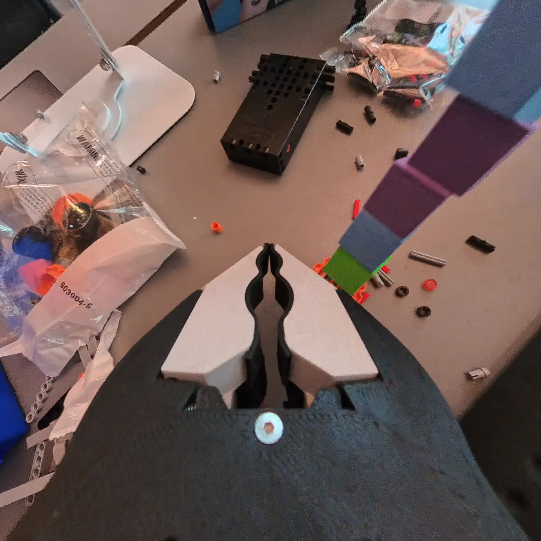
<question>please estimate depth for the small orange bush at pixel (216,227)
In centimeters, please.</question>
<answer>The small orange bush at pixel (216,227) lies at roughly 20cm from the camera.</answer>
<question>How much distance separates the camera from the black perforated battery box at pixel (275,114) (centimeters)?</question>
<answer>The black perforated battery box at pixel (275,114) appears at a camera distance of 19cm.</answer>
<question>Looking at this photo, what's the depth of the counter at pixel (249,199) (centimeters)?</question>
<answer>In this image, the depth of the counter at pixel (249,199) is roughly 21cm.</answer>
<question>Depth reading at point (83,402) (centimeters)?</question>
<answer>The range from the camera to point (83,402) is 17cm.</answer>
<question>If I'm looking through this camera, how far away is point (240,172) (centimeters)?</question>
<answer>Point (240,172) has a depth from the camera of 22cm.</answer>
